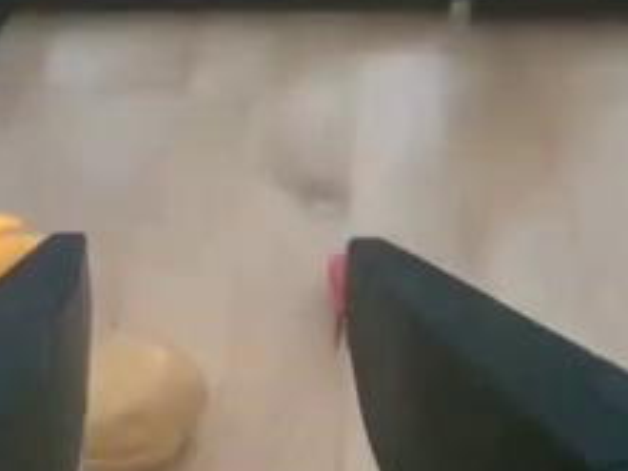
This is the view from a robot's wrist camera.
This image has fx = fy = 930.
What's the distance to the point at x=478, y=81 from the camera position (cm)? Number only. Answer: 53.0
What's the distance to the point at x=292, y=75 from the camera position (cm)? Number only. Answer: 53.6
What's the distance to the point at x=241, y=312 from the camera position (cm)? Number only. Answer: 38.3
